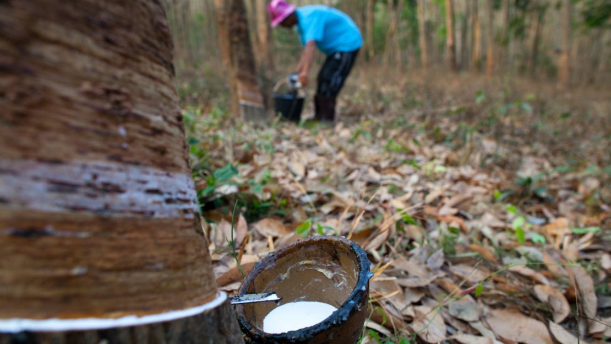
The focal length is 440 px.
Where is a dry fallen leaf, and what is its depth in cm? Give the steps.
Position in the image: (586, 293)
Edges: (578, 266), (594, 327)
Size in pixels = √((594 − 578)² + (327 − 266)²) = 63 px
True size ≈ 8.6 cm
Depth = focal length × true size ÷ size in pixels = 440 × 8.6 ÷ 63 = 60.1 cm
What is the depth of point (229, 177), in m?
0.68
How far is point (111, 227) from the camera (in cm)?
35.2
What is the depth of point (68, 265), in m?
0.34
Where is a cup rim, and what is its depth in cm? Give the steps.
Position in the image: (328, 321)
Edges: (242, 328), (370, 263)
Size in pixels = √((370 − 242)² + (328 − 263)²) = 144 px
True size ≈ 14.0 cm
Depth = focal length × true size ÷ size in pixels = 440 × 14.0 ÷ 144 = 42.8 cm
